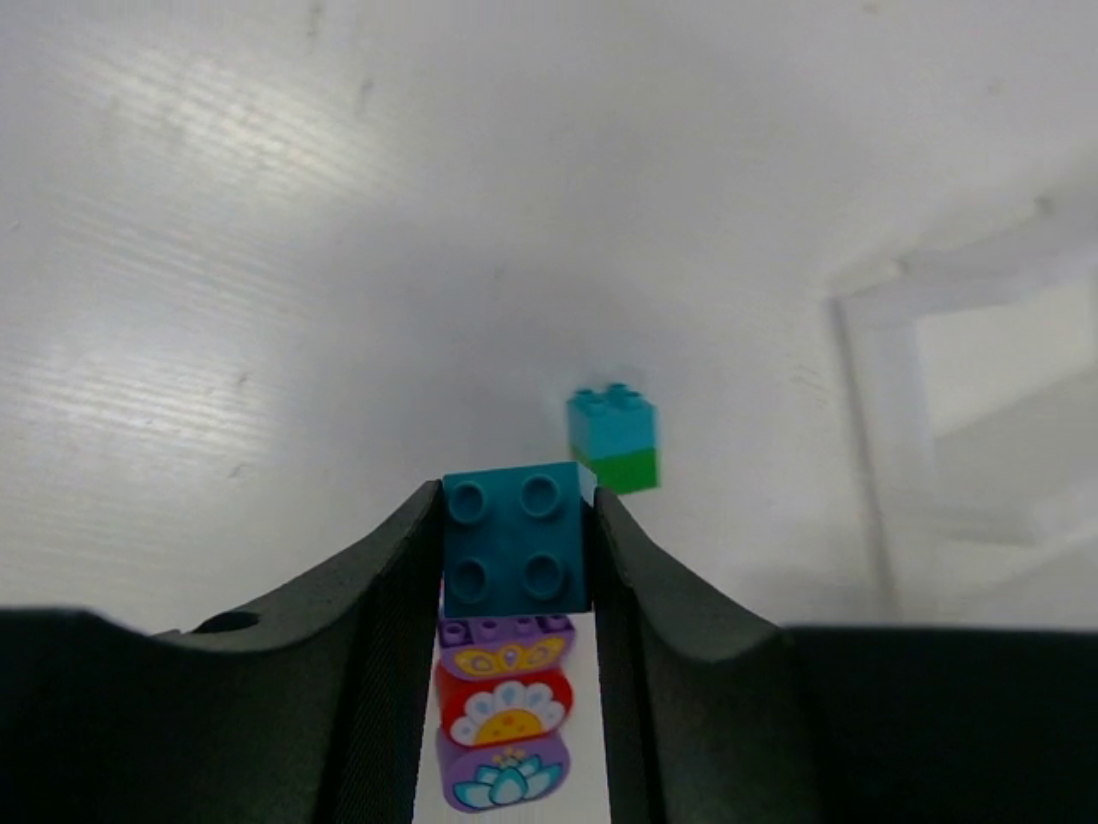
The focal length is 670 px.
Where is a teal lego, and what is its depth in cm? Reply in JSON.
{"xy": [512, 550], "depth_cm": 13.7}
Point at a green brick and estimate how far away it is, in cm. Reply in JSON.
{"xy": [623, 472], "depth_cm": 29.1}
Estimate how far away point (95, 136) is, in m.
0.234
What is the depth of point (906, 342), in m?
0.300
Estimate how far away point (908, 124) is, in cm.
31.5
